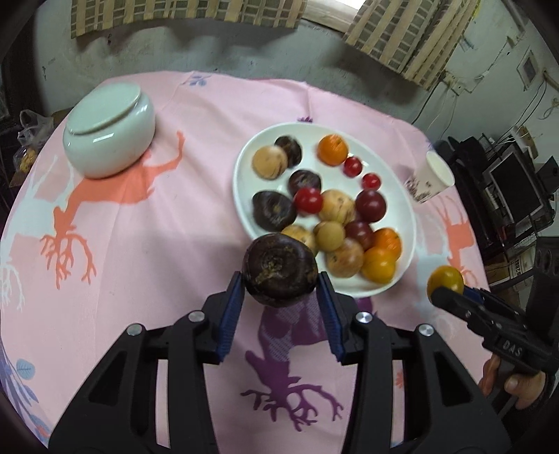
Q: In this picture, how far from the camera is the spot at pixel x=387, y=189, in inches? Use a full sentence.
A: From the lens, the spot at pixel x=387, y=189 is about 12.1 in away.
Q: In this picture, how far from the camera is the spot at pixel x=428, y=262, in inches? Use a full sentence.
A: From the lens, the spot at pixel x=428, y=262 is about 11.1 in away.
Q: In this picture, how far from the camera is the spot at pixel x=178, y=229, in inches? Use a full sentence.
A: From the lens, the spot at pixel x=178, y=229 is about 8.1 in away.
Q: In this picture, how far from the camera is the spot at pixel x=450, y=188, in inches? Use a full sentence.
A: From the lens, the spot at pixel x=450, y=188 is about 15.9 in away.
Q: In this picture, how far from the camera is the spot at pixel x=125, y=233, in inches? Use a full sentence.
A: From the lens, the spot at pixel x=125, y=233 is about 7.3 in away.
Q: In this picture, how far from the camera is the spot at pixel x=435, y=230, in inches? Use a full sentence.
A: From the lens, the spot at pixel x=435, y=230 is about 12.5 in away.
